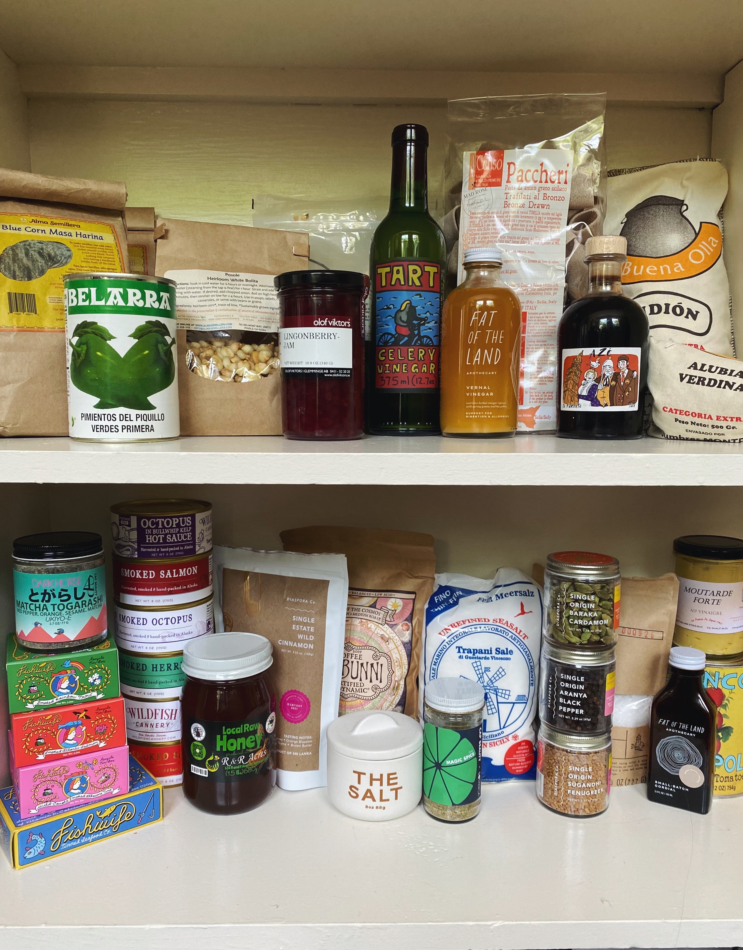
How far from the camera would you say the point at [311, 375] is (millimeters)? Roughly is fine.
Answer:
662
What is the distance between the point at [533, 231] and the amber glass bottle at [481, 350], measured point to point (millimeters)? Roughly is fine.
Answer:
118
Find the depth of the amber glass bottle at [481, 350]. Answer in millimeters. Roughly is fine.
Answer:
674
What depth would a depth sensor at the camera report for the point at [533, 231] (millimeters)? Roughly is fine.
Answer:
722
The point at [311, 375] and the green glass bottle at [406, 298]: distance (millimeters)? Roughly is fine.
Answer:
103
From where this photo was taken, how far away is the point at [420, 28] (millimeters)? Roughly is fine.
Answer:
713
